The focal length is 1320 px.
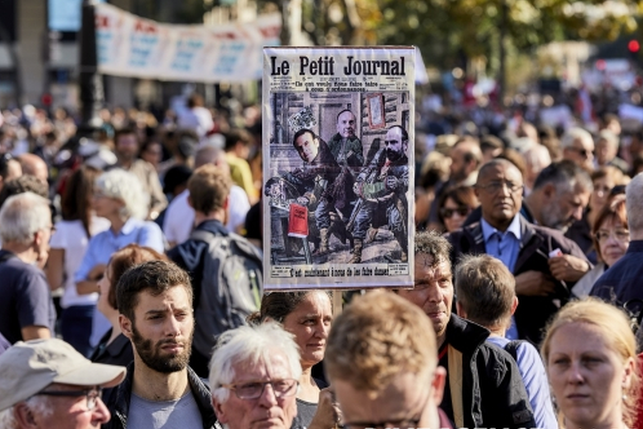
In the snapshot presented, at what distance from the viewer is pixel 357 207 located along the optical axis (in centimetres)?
526

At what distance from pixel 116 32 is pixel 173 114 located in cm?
1471

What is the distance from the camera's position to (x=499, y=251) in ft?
26.5

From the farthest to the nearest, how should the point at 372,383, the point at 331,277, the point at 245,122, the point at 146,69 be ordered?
the point at 245,122
the point at 146,69
the point at 331,277
the point at 372,383

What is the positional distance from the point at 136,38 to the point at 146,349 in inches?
513

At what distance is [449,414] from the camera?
5190 mm

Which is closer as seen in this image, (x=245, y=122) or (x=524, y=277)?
(x=524, y=277)

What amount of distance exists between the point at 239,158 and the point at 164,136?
6070 millimetres

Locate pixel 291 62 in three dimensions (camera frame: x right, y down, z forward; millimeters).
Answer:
(-122, -610, 5282)

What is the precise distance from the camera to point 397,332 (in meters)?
3.46

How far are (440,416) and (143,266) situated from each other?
207 cm

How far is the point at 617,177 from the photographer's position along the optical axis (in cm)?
1031

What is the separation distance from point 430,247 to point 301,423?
1.02m

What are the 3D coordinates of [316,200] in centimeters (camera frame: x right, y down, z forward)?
(-2, -5, 525)

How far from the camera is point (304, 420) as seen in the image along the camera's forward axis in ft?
17.4

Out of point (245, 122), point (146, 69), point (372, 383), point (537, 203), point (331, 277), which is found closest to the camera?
point (372, 383)

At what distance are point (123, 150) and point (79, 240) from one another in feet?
13.5

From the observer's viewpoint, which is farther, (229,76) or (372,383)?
(229,76)

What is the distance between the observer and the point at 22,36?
61560 millimetres

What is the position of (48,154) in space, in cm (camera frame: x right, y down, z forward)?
(-453, -99, 2176)

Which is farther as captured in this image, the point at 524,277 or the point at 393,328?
the point at 524,277

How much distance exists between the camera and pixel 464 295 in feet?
19.1

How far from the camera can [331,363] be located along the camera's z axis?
353 centimetres
